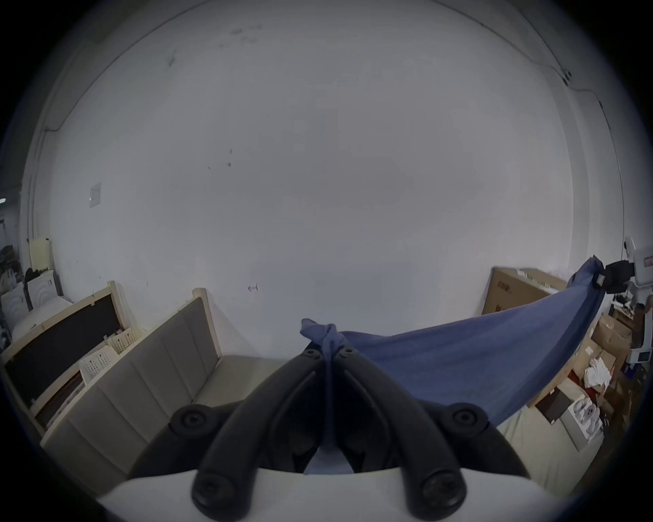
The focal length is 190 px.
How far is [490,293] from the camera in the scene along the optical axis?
32.87 inches

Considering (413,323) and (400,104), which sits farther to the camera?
(413,323)

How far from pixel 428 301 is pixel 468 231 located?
391 mm

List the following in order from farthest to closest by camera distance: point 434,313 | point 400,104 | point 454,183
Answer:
point 434,313 → point 454,183 → point 400,104

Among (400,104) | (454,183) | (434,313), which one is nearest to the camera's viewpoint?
(400,104)

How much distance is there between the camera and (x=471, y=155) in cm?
66.7

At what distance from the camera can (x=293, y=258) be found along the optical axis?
2.596 ft

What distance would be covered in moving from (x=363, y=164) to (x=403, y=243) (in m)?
0.365

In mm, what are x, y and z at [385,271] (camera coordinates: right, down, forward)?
(250, 42, 806)

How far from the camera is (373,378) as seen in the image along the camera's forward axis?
0.072m

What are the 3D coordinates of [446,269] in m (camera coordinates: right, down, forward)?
(0.566, 0.037, 0.807)

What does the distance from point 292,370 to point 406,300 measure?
859 mm

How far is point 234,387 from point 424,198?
45.81 inches

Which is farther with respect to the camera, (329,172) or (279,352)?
(279,352)

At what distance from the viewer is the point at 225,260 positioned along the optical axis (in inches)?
31.14

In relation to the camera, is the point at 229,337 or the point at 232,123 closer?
the point at 232,123

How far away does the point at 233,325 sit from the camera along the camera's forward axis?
2.842ft

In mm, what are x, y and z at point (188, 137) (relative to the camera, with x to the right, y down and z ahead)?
(-662, -600, 644)

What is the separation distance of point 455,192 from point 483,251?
13.91 inches

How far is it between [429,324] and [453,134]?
0.949 metres

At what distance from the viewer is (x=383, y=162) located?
0.695 meters

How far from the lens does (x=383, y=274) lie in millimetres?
808

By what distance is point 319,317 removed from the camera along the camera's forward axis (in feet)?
2.804
